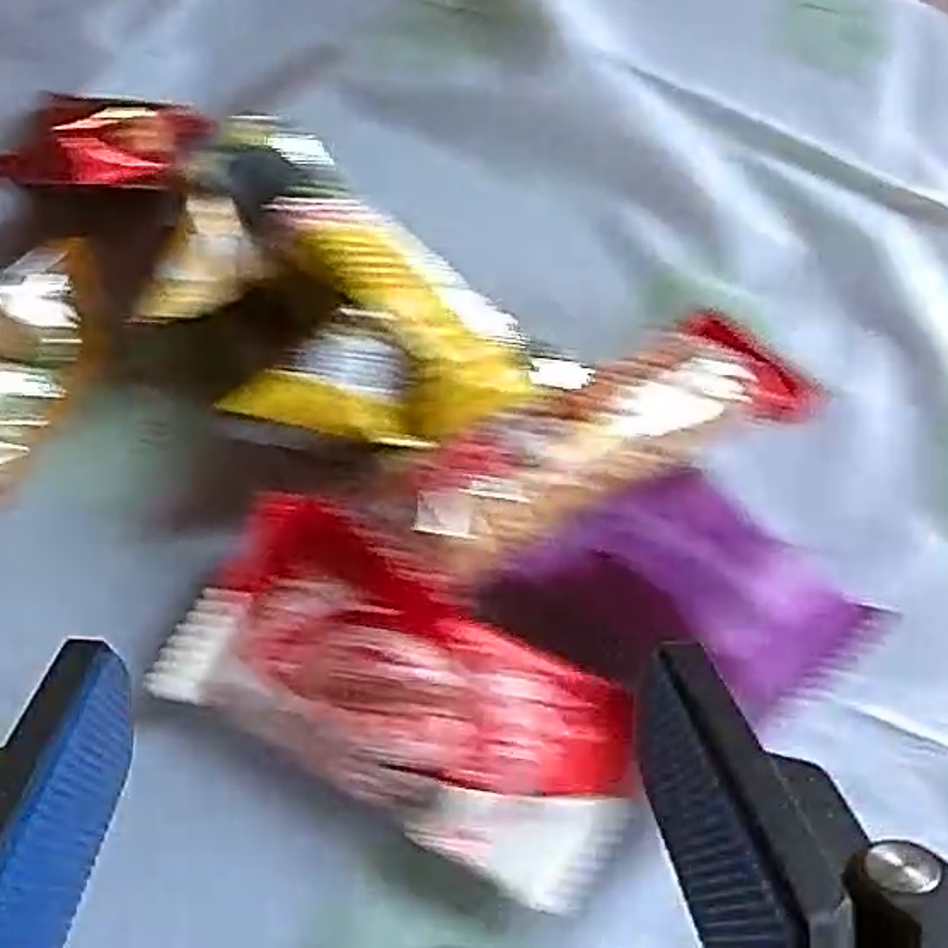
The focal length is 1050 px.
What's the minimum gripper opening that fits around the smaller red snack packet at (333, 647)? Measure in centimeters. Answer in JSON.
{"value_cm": 4.2}
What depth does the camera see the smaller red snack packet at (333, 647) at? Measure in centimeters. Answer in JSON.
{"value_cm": 19.8}
